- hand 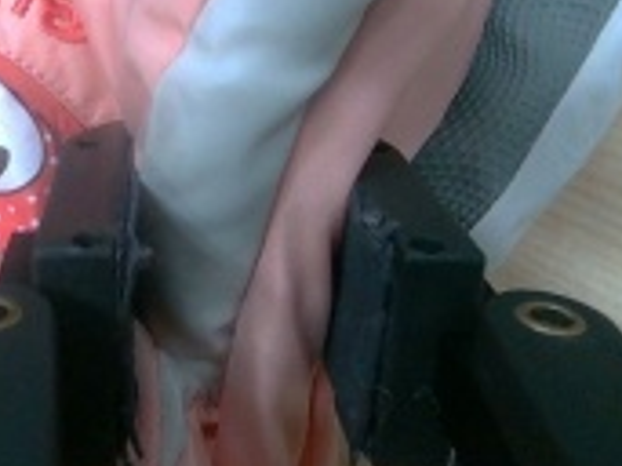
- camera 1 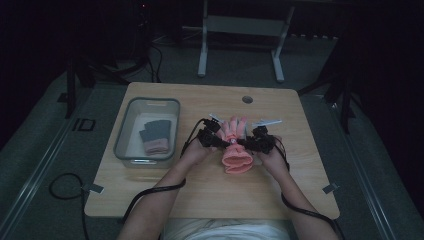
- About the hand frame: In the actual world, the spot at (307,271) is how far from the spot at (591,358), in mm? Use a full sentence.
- Measured in 3D, the distance from the spot at (307,271) to the spot at (591,358) is 29 mm.
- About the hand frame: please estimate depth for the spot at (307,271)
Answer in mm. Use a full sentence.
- Measured from the camera, the spot at (307,271) is 88 mm away.
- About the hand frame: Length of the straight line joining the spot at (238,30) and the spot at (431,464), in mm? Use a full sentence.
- The spot at (238,30) and the spot at (431,464) sit about 47 mm from each other.
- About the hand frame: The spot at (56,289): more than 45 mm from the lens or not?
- yes
